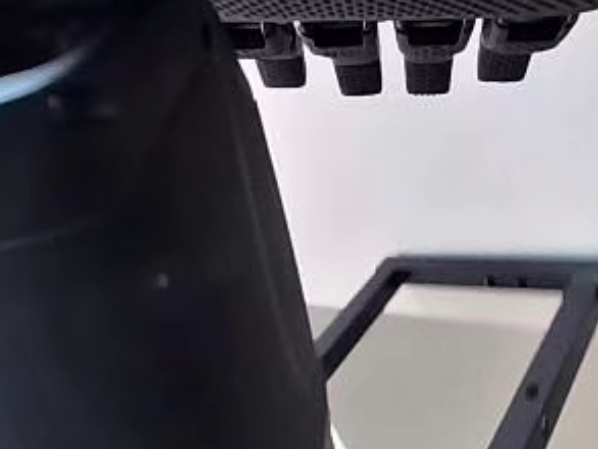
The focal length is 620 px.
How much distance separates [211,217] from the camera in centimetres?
6.1

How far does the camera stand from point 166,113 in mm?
57

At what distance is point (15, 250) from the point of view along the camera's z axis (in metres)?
0.052

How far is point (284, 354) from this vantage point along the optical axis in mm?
72

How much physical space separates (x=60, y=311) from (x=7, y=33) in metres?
0.023

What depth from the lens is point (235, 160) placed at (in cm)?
6.2

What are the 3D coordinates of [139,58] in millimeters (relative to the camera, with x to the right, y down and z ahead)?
(-14, -15, 55)

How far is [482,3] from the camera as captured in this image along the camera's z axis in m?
0.079

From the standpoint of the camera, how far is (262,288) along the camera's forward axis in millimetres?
68

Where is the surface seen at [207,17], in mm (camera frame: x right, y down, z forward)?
(-9, -20, 59)

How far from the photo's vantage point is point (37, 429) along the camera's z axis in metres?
0.058

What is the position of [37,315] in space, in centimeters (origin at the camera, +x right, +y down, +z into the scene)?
(-2.1, 0.7, 5.4)

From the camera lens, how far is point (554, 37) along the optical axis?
10.3cm
